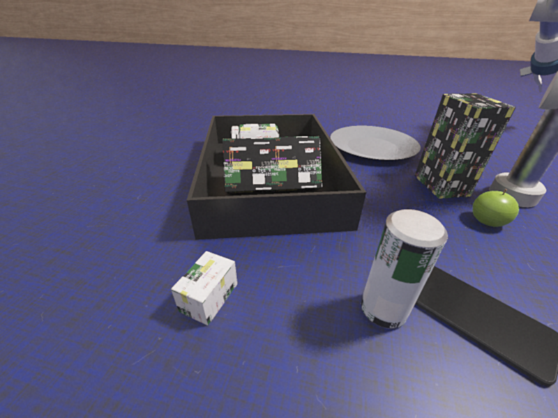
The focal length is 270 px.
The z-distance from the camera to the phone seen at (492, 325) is 30.7 centimetres.
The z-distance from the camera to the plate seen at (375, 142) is 74.5 centimetres.
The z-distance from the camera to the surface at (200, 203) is 38.8 centimetres.
